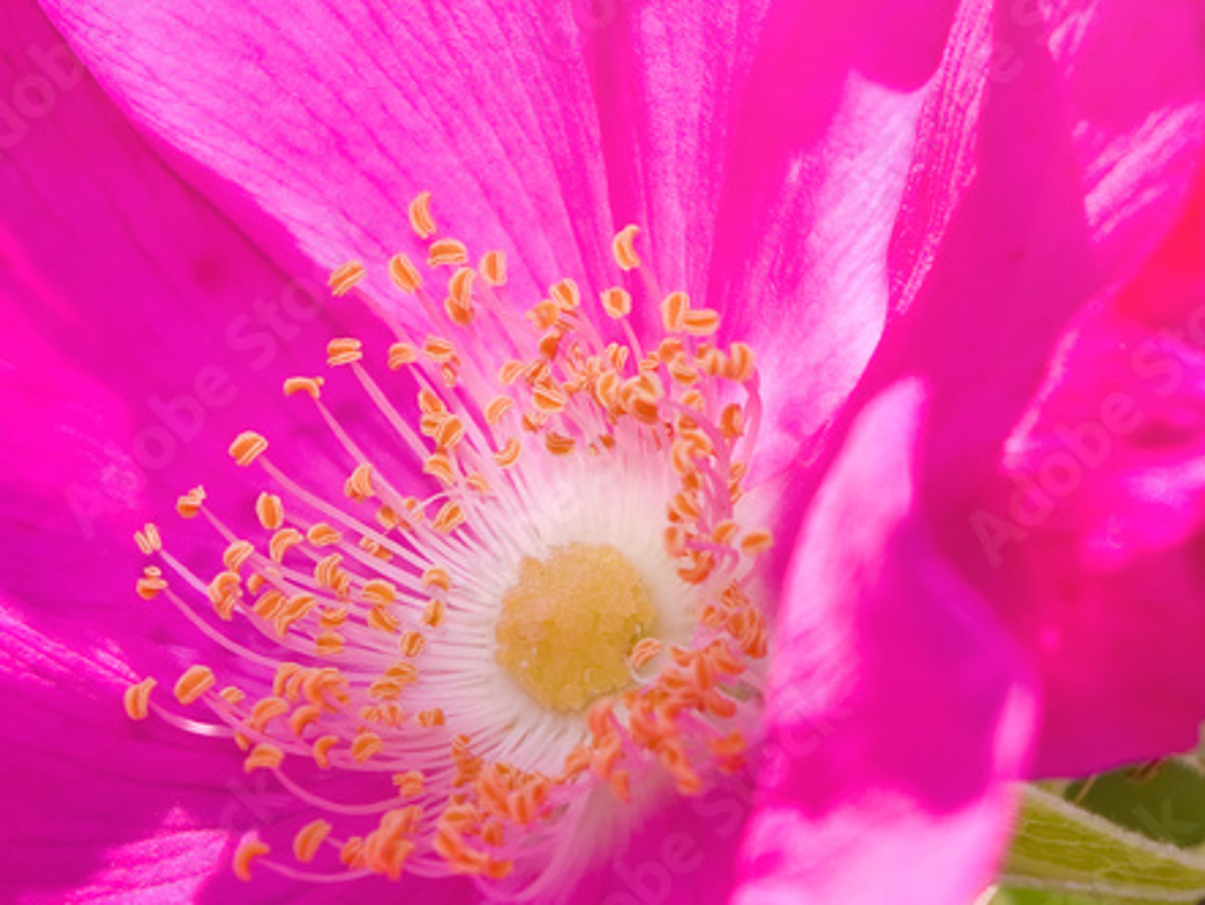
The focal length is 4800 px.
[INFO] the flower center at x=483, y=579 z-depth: 20.3 cm
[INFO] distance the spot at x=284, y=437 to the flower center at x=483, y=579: 1.2 cm
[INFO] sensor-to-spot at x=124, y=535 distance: 19.3 cm
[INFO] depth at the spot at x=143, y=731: 18.8 cm
